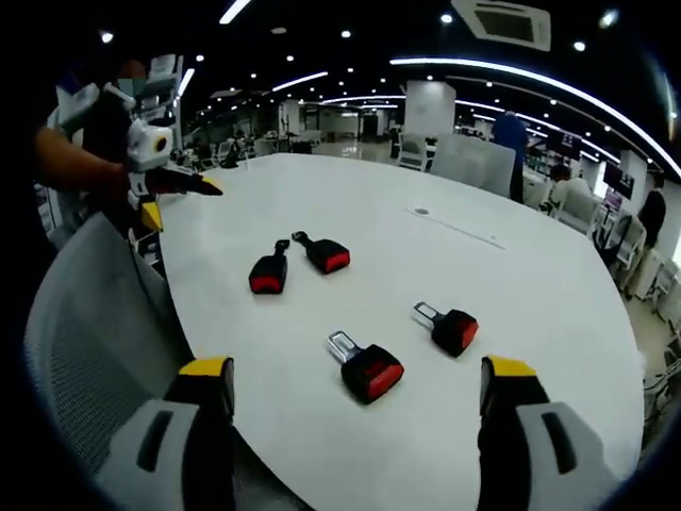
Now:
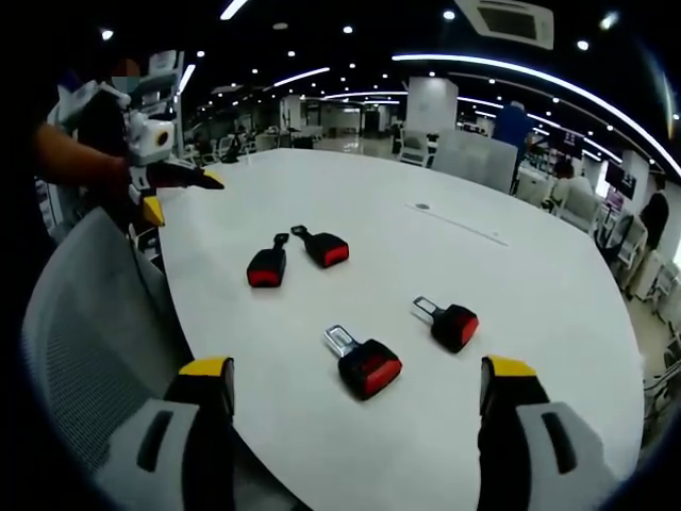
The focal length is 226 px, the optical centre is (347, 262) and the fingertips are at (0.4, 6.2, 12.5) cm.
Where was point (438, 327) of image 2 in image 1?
[439, 332]
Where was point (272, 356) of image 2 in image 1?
[276, 361]
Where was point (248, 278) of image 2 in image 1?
[250, 284]
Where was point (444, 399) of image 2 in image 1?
[445, 402]
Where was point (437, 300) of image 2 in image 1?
[438, 305]
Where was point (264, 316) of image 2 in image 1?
[267, 322]
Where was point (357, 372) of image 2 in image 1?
[360, 377]
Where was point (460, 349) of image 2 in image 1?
[460, 353]
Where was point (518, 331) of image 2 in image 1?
[517, 333]
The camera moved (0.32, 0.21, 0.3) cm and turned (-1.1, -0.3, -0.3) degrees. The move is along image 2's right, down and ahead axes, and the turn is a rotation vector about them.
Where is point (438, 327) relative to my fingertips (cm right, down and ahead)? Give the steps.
In image 1: (439, 332)
Lens distortion: small
Without the rotation = (439, 332) rotated by (1.1, 0.3, 0.3) degrees = (439, 328)
Parallax in x = 439 - 438 = 1 px, too small to triangulate
Depth: about 23.2 cm
Right of the camera: about 10.3 cm
Down from the camera: about 7.3 cm
Offset = (right, down, depth) - fingertips = (10.3, 7.3, 23.2) - (0.4, 6.2, 12.5) = (9.9, 1.1, 10.7) cm
Between the fingers? no
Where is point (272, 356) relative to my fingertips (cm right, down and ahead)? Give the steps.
In image 1: (276, 361)
Lens distortion: small
Without the rotation = (276, 361) rotated by (1.1, 0.3, 0.3) degrees = (277, 355)
Parallax in x = 277 - 272 = 5 px, too small to triangulate
Depth: about 21.8 cm
Right of the camera: about -8.0 cm
Down from the camera: about 10.1 cm
Offset = (right, down, depth) - fingertips = (-8.0, 10.1, 21.8) - (0.4, 6.2, 12.5) = (-8.4, 3.9, 9.3) cm
Between the fingers? no
